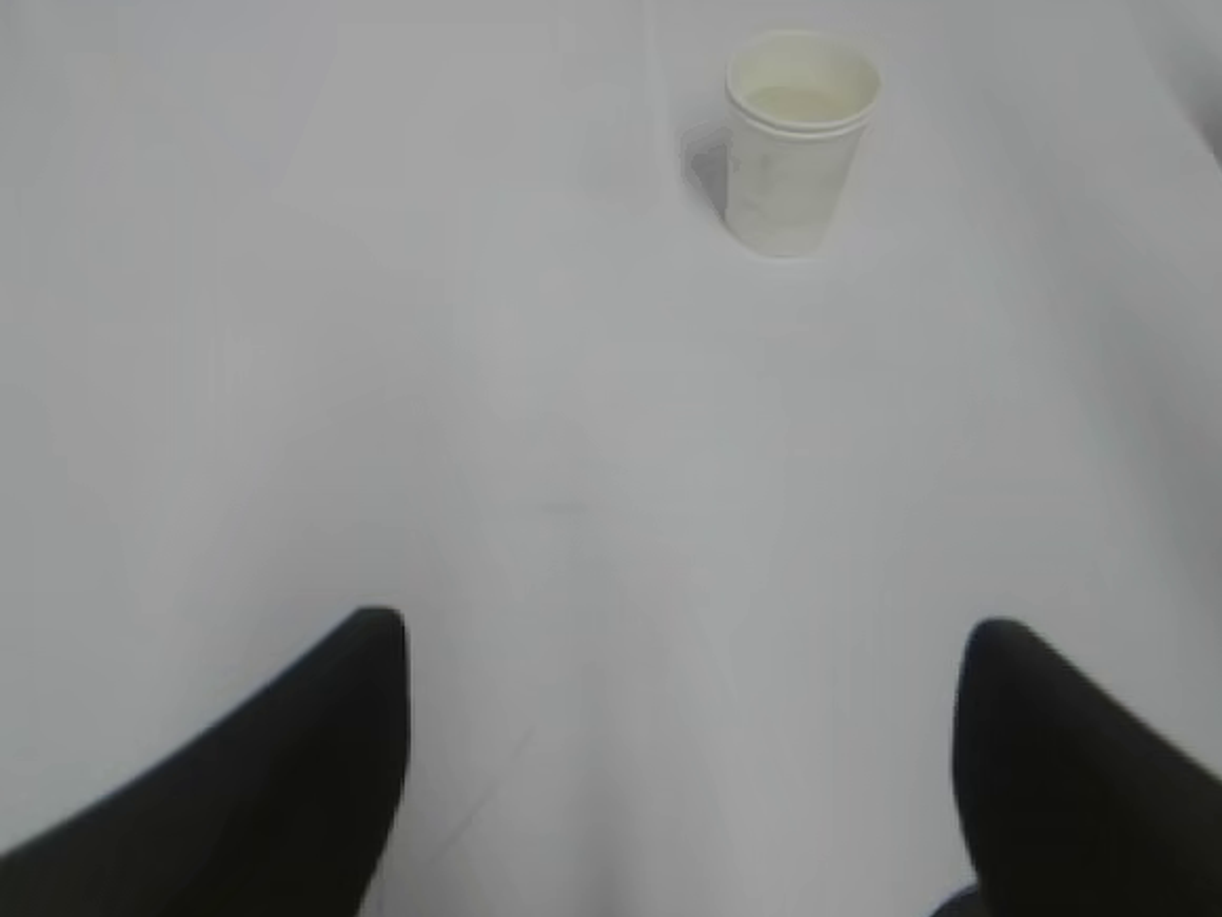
Q1. Wider than 5 in? I mean the white paper cup at (801, 140).
A1. no

Q2. What is the length of the white paper cup at (801, 140) at its widest or tallest, whichever is longer? Round it.
A2. around 4 in

Q3. How far does the white paper cup at (801, 140) lie from the point of view of this shot? Round it.
A3. Approximately 17 in.

